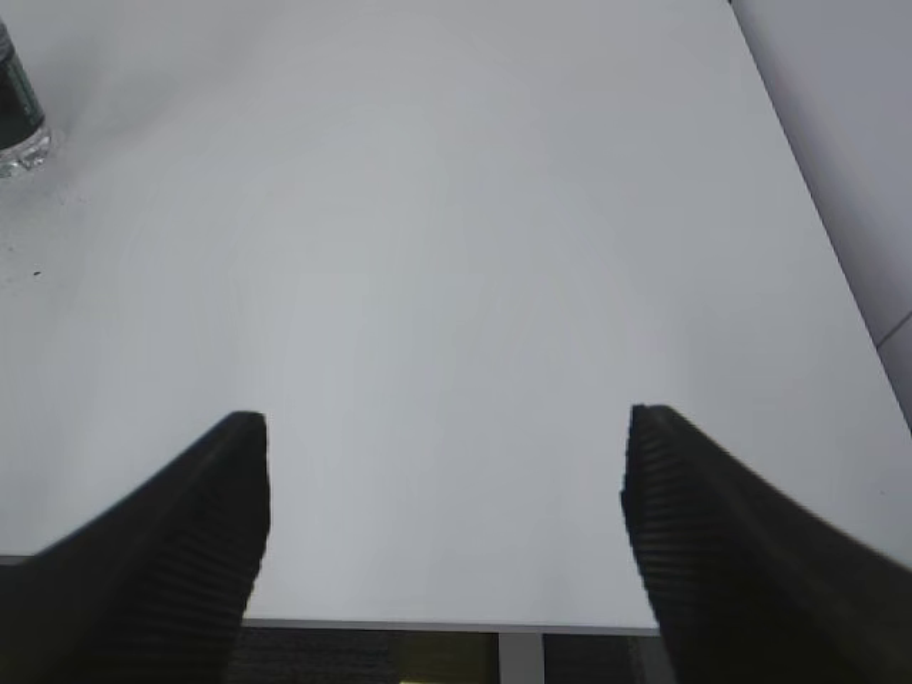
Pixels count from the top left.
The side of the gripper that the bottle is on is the left.
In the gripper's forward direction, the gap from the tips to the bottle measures 36.1 cm.
